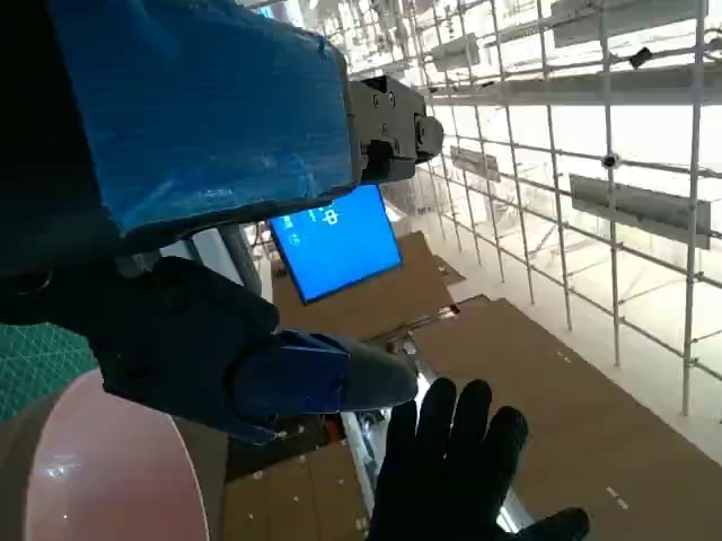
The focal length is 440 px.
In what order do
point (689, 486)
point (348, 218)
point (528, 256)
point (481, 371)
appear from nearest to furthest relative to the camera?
point (348, 218) → point (689, 486) → point (481, 371) → point (528, 256)

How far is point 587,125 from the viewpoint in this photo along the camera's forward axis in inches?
126.07

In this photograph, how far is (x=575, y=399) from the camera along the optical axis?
8.638 ft

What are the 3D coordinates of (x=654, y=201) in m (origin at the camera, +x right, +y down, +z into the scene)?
(1.925, -0.471, 2.857)

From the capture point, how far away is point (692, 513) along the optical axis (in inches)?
75.38

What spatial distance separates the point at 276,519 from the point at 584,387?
1.969 meters

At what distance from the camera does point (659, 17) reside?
2.377 m

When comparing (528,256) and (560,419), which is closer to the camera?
(560,419)

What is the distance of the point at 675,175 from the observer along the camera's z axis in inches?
105.07

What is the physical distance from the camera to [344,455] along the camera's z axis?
270.1 centimetres

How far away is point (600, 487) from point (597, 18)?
9.009ft

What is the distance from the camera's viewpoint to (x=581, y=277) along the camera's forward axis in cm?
374.3

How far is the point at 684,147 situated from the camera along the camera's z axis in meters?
2.553

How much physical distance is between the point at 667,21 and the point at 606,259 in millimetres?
1677

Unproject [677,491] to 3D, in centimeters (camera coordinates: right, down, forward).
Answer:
(145.5, 100.2, 200.7)

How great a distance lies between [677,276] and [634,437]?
1.213 m

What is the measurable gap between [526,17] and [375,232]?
3.005 meters

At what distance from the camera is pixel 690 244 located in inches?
105.80

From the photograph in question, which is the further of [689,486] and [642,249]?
[642,249]

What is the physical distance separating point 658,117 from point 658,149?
19.3cm

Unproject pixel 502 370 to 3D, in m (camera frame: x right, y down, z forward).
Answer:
(0.980, 0.665, 3.027)

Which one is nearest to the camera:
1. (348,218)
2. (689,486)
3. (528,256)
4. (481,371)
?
(348,218)
